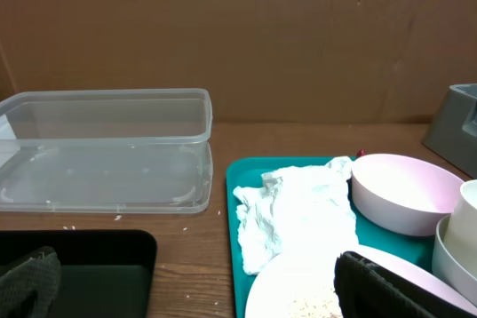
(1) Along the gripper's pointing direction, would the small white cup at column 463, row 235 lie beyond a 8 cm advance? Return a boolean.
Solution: True
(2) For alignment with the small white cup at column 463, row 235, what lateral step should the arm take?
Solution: Right 22.3 cm
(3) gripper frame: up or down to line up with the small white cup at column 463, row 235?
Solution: Down
